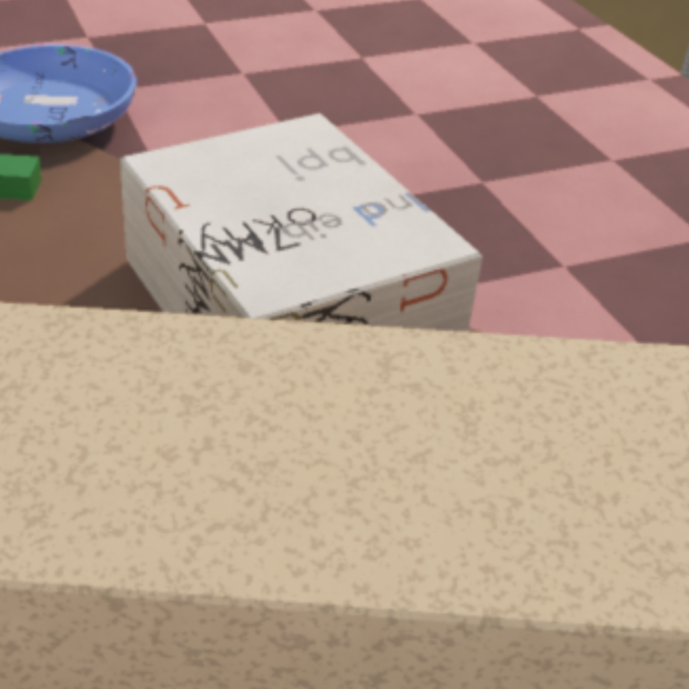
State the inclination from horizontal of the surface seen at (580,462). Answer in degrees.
approximately 0 deg
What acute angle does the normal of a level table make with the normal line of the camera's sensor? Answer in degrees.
approximately 51 deg
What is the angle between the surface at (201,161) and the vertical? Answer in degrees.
approximately 90 deg
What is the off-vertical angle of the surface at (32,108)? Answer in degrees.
approximately 90 deg
